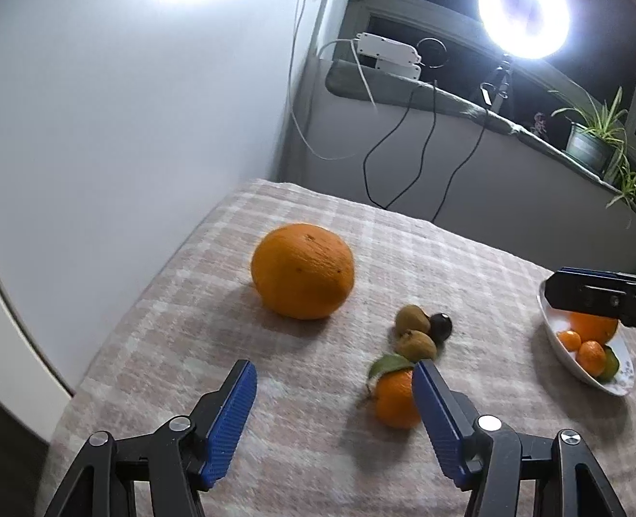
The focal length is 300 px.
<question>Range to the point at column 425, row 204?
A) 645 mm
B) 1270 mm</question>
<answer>A)</answer>
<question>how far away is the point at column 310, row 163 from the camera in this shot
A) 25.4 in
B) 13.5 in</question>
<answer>A)</answer>
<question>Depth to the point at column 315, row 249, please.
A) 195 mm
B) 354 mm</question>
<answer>A)</answer>
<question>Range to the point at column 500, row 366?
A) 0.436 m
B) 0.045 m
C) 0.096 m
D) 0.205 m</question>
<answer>D)</answer>
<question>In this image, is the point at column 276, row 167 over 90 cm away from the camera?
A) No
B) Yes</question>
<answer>A)</answer>
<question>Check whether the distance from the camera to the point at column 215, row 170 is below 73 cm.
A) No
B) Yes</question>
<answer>B)</answer>
